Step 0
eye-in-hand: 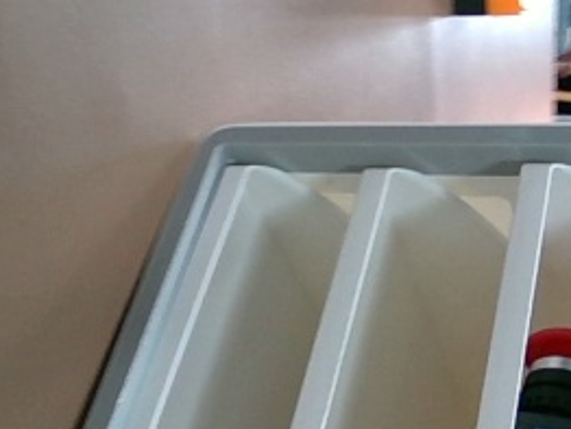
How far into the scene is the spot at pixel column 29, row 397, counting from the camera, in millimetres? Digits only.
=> 293
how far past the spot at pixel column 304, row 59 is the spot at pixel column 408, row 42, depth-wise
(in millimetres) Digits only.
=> 181
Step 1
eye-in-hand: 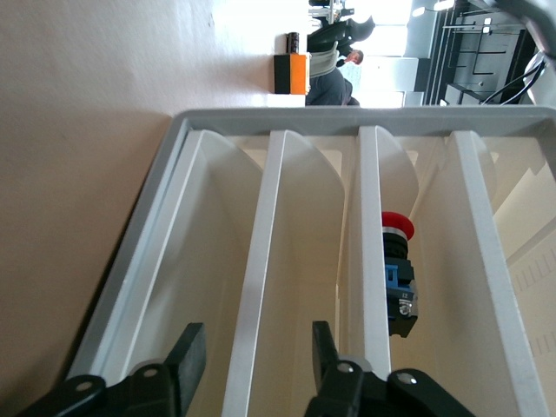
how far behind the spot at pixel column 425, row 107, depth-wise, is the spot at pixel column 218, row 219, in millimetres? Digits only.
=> 64
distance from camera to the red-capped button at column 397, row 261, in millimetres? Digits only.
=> 212
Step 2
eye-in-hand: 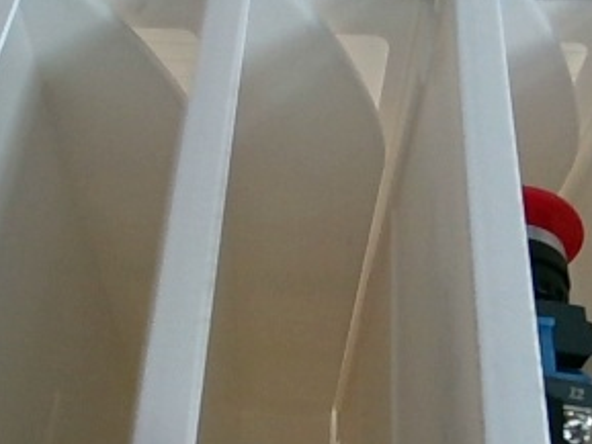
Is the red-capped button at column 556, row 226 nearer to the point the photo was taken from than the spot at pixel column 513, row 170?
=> No.
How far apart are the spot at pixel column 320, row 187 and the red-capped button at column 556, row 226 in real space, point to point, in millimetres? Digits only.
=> 105
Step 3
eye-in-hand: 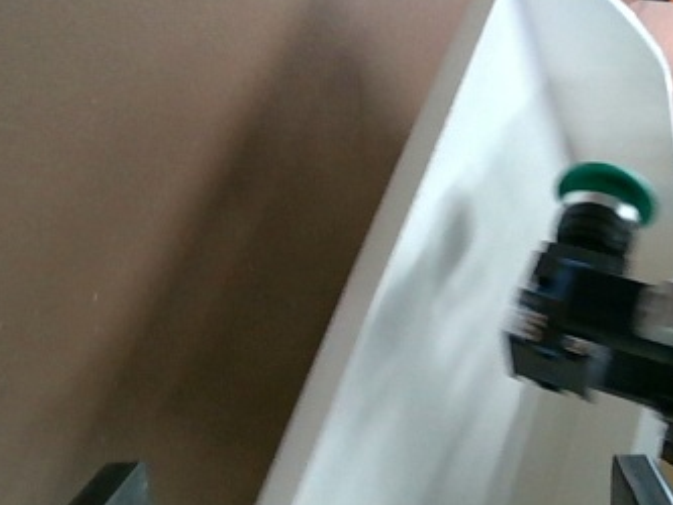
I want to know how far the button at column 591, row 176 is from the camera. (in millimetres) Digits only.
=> 332
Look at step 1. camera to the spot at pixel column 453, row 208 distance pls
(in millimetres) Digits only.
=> 228
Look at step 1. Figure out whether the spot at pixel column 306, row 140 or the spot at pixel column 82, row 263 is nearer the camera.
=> spot at pixel column 82, row 263
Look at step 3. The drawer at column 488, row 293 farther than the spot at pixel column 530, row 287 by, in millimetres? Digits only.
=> 62
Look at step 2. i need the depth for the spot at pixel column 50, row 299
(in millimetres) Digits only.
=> 268
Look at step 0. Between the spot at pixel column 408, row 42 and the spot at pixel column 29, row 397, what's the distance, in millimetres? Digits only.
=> 464
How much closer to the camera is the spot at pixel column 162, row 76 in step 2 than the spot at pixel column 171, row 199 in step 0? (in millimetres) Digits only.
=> 105
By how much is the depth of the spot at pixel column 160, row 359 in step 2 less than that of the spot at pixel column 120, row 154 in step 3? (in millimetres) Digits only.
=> 97
